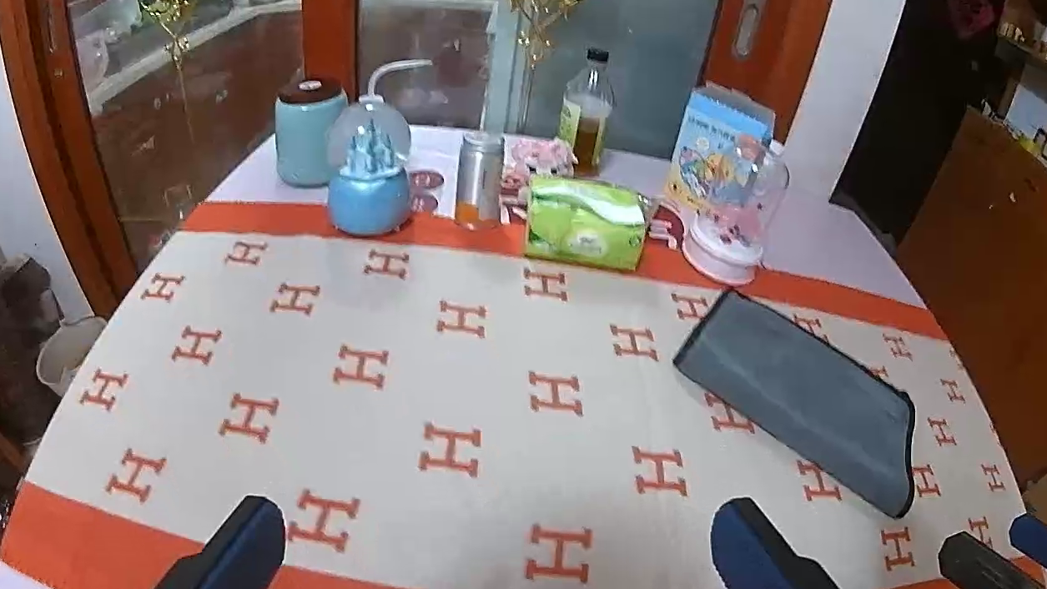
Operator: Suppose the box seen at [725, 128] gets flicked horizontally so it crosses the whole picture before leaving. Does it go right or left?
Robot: left
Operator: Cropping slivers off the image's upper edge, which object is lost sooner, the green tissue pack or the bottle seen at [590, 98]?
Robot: the bottle
